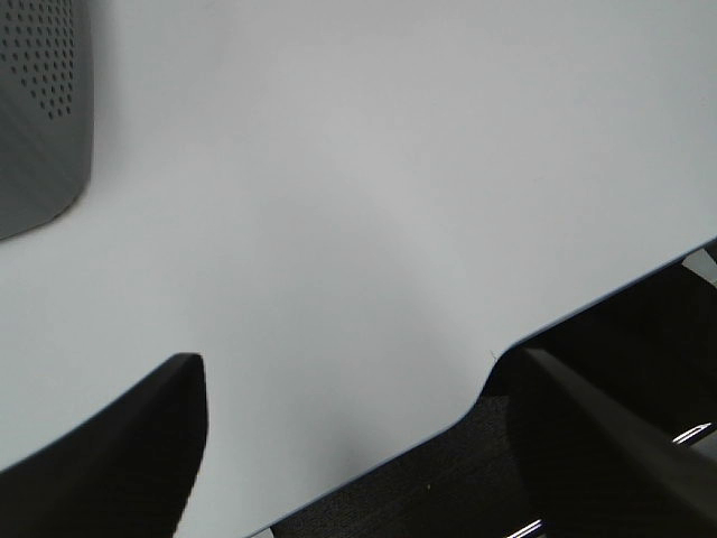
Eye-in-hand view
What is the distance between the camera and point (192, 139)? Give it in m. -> 0.409 metres.
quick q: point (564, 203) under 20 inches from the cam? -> Yes.
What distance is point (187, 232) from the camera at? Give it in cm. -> 37.9 centimetres.
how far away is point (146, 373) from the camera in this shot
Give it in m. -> 0.341 metres.
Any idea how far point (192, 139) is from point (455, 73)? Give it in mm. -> 205 millimetres.
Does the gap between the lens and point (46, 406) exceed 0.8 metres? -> No.
